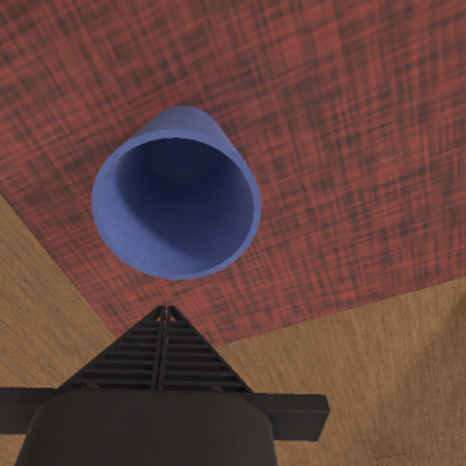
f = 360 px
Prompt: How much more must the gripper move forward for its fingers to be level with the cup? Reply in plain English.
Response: 8.7 centimeters more.

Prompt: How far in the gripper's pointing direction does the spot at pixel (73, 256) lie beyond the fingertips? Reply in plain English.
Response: About 10.8 centimeters along the axis.

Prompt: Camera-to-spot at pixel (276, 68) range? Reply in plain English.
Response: About 19.4 centimeters.

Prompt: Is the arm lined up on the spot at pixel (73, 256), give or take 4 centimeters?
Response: No.

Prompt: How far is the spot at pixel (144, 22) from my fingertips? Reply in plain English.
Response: My estimate: 14.5 centimeters.

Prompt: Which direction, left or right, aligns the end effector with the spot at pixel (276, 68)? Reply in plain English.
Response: It's right for the spot at pixel (276, 68).

